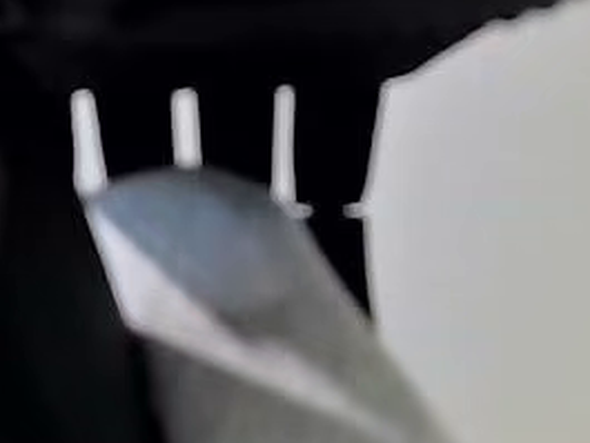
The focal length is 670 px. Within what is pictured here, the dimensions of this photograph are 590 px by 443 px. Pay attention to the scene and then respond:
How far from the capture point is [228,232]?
94mm

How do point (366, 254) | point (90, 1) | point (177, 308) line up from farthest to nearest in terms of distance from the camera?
point (366, 254) → point (177, 308) → point (90, 1)

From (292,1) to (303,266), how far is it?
4.3 cm

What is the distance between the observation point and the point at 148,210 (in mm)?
97

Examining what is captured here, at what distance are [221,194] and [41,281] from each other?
3.7 centimetres

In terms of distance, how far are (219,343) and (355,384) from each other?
0.064 ft

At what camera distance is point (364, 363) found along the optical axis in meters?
0.093

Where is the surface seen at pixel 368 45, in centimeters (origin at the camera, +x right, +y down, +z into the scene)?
(0.7, -1.8, 7.2)

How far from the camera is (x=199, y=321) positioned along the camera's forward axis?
88 mm

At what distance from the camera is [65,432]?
0.068m

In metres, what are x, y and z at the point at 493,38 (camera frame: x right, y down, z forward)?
(0.108, -0.101, 0.393)

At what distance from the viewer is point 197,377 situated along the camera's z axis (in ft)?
0.279

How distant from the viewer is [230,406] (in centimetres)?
8.6

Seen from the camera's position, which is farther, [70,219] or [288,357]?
[288,357]

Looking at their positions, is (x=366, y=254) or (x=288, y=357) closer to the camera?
(x=288, y=357)

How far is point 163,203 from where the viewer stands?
97mm

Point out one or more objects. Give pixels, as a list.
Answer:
- cloth (279, 421)
